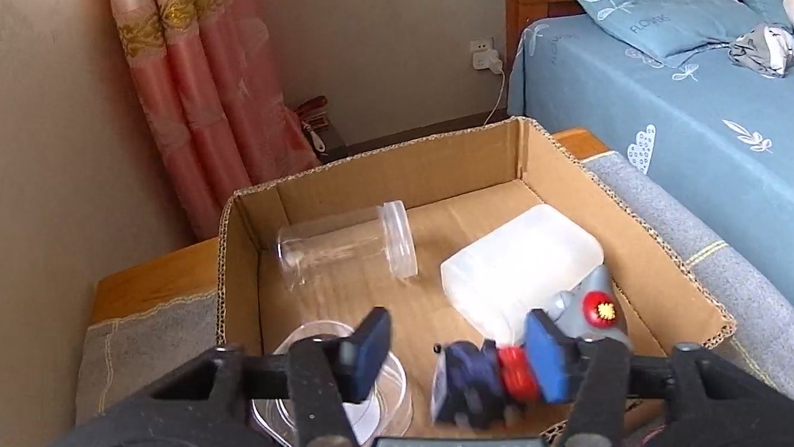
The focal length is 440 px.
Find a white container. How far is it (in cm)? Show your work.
Position in the image: (523, 265)
Edges: (464, 317), (569, 219)
Size in the image = sqrt((569 - 464)**2 + (317 - 219)**2) = 144 px
True size ~ 8.5 cm
Distance from the camera = focal length * true size / size in the image = 440 * 8.5 / 144 = 26.0 cm
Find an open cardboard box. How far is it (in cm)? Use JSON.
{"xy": [659, 253], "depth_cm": 22.1}
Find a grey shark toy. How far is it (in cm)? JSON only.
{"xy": [588, 313], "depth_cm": 18.4}
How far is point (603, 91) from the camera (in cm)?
87.3
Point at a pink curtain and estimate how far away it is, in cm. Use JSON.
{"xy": [191, 23], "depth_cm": 43.3}
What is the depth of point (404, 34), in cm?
116.1
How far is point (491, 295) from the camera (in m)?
0.232
